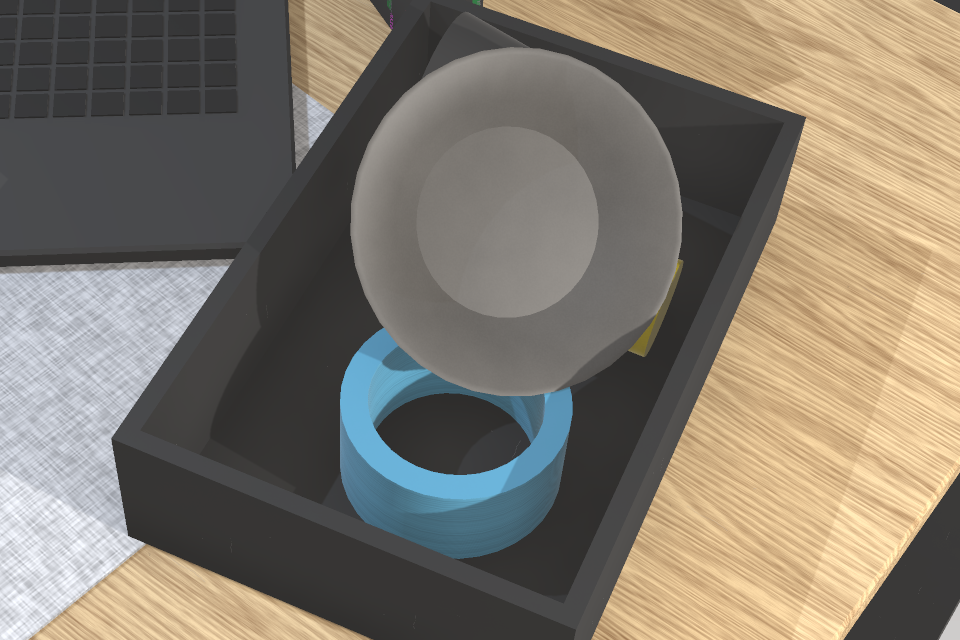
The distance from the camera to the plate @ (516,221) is 78.4 centimetres.
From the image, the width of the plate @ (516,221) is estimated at 14.7 centimetres.
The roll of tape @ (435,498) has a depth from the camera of 74.1 centimetres.
